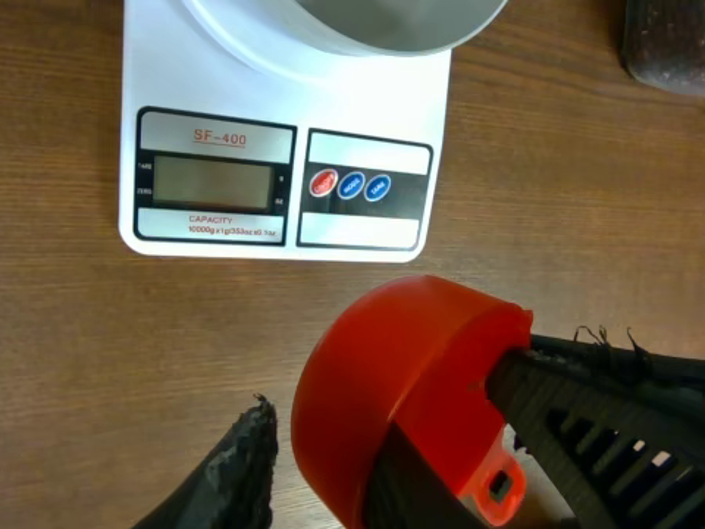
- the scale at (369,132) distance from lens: 23 centimetres
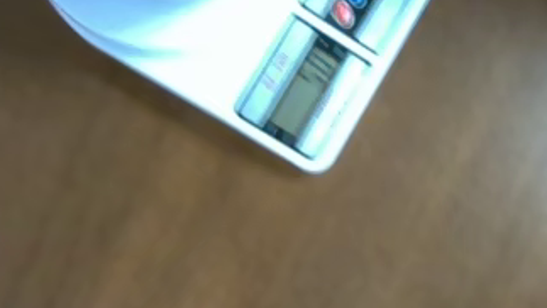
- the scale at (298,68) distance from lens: 33 centimetres
